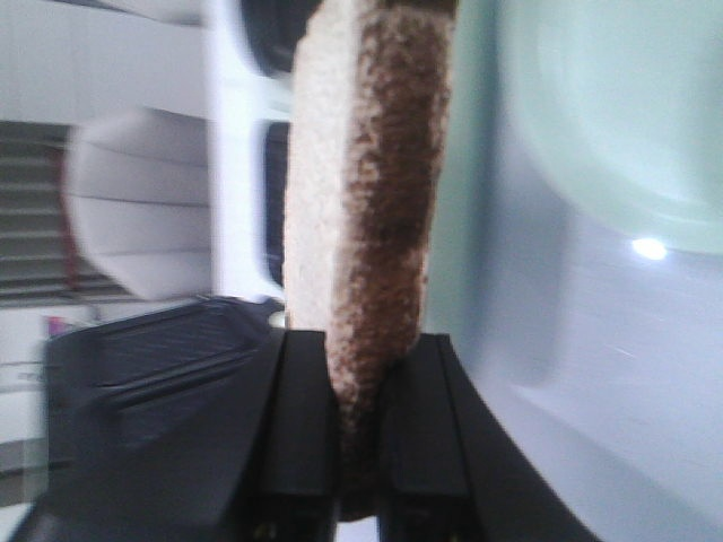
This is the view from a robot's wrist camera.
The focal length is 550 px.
(1) need distance the surface at (343, 472) to the surface at (333, 306)
Solution: About 31 mm.
(2) The surface at (333, 306) or the surface at (489, 363): which one is farther away from the camera?
Solution: The surface at (489, 363).
(3) How far does the camera sit from the surface at (485, 440)?
Solution: About 80 mm.
(4) Can you tell how far the surface at (564, 494) is from the camera?
Solution: About 292 mm.
(5) What distance separates the surface at (485, 440) from the surface at (451, 120)?
Solution: About 226 mm.
(6) Tell me how much more distant the surface at (497, 59) is than the surface at (343, 472).
Solution: About 208 mm.
(7) Quick check: how far is the surface at (489, 363) from the surface at (564, 494)?
Solution: About 79 mm.
